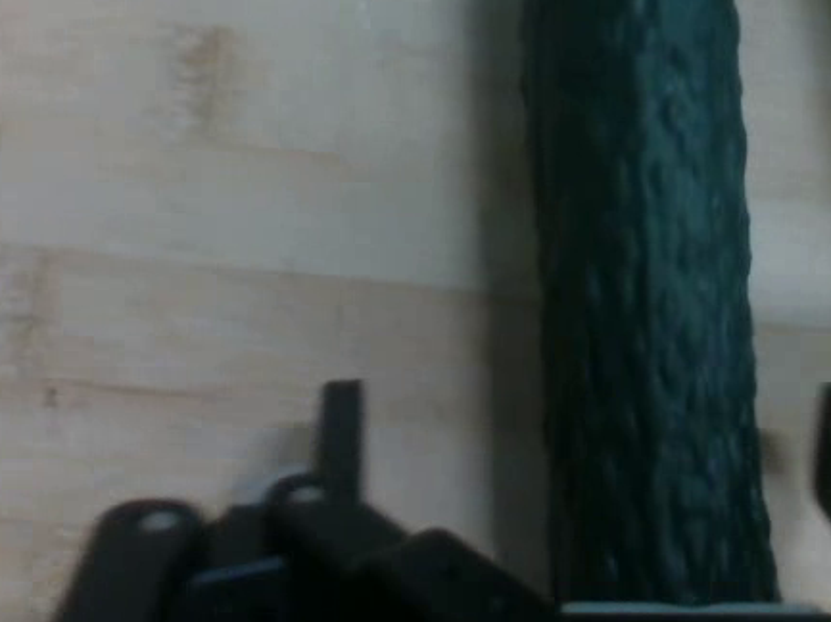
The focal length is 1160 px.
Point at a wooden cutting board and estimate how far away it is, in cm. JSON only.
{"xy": [156, 121], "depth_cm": 22.3}
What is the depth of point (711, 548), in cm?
17.4
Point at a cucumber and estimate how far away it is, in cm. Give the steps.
Position in the image: (628, 20)
Edges: (534, 183), (743, 170)
Apparent span = sqrt((743 - 534)^2 + (183 - 170)^2) = 209 px
True span: about 3.4 cm
Depth = focal length * true span / apparent span = 1160 * 3.4 / 209 = 18.9 cm
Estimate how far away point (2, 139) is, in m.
0.221
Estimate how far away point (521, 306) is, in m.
0.216
